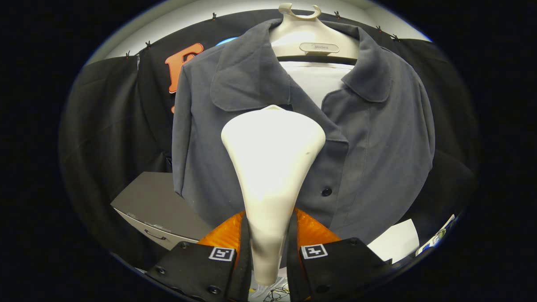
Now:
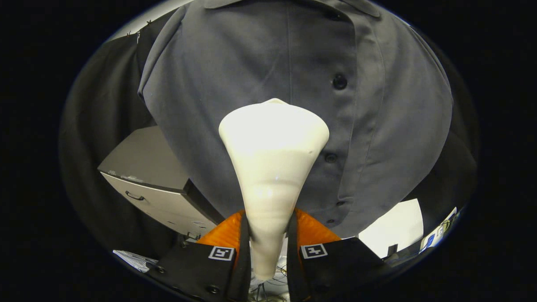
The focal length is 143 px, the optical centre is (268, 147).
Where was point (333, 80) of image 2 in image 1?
[324, 193]
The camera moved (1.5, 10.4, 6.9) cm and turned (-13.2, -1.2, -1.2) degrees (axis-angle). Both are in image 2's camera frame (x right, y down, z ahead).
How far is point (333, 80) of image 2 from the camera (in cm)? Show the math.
In image 1: (324, 193)
Lens distortion: too large to triangulate
Depth ≈ 11.2 cm
